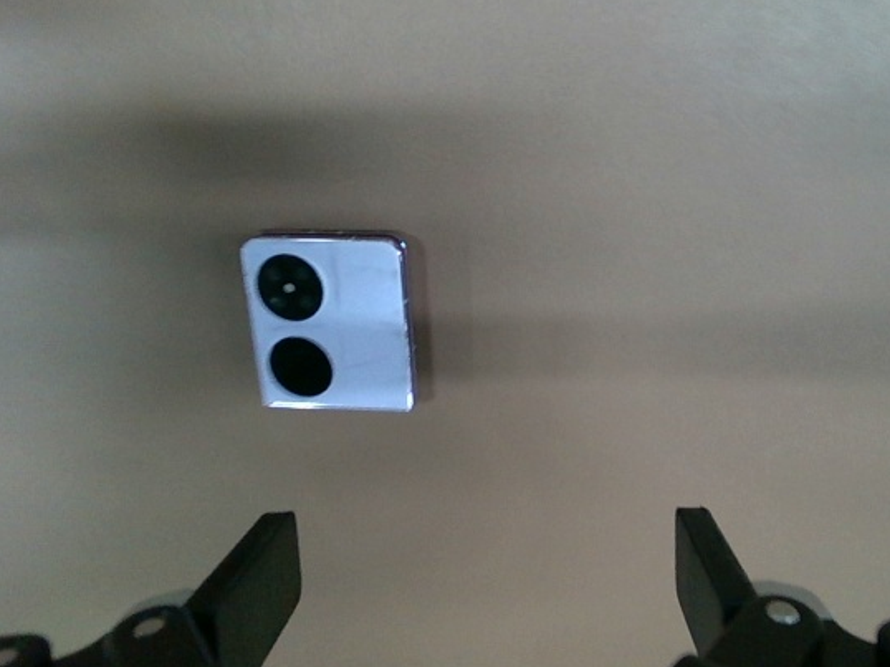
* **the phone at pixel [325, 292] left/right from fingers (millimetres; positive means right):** -79
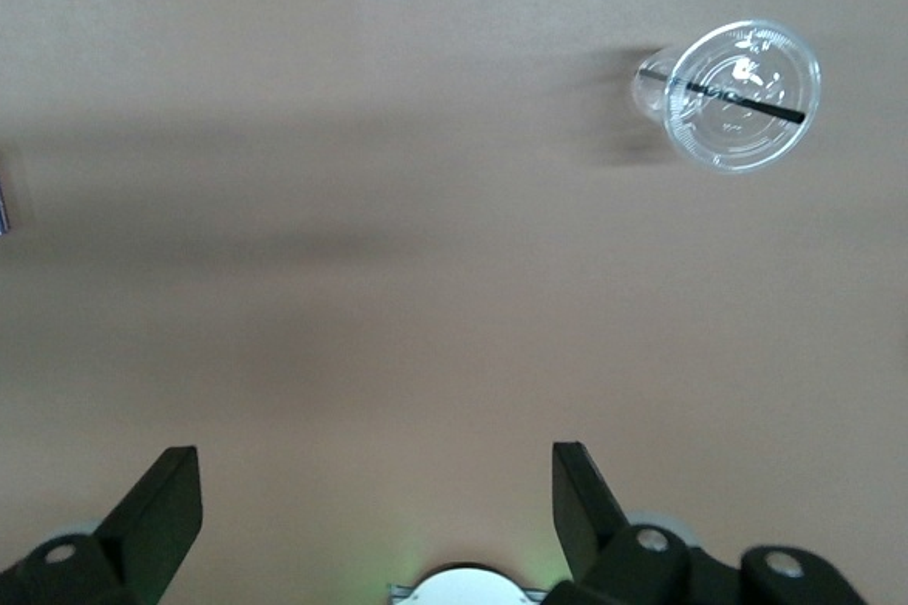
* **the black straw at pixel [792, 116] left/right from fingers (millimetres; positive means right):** 230
